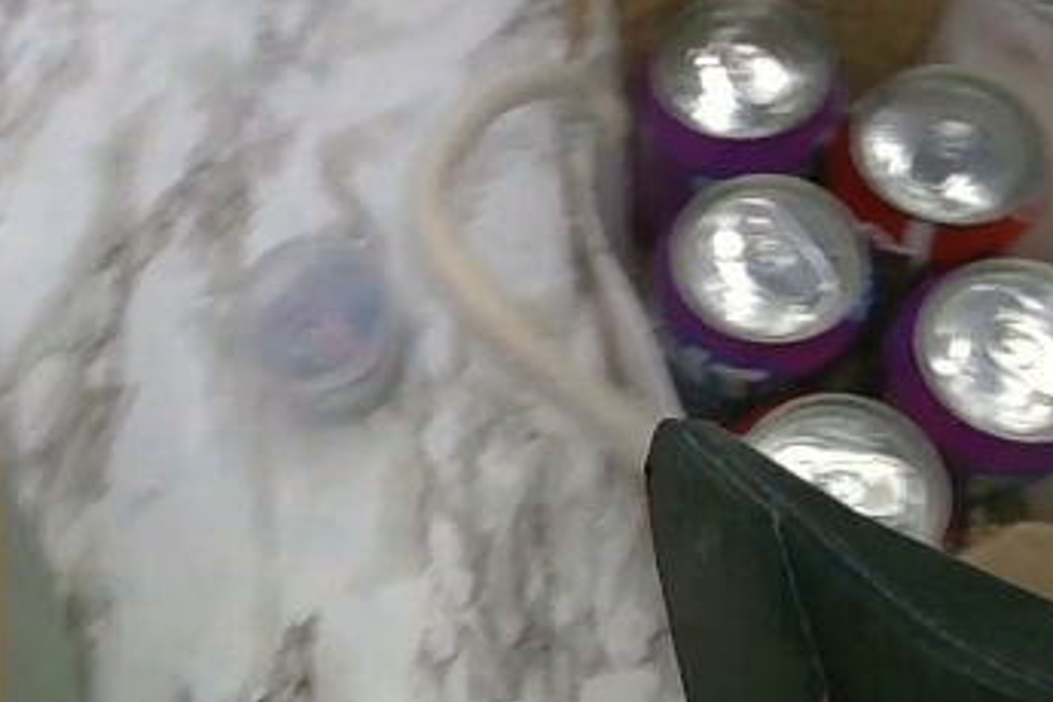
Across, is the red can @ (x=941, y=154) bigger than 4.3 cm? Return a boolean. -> true
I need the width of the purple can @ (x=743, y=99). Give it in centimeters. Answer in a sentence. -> For the purple can @ (x=743, y=99), the width is 6.4 cm.
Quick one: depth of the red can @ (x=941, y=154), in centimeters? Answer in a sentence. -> From the viewpoint of this photo, the red can @ (x=941, y=154) is 35.8 cm away.
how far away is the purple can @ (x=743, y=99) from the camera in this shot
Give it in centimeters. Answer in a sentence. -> The z-distance from the camera to the purple can @ (x=743, y=99) is 37.6 cm.
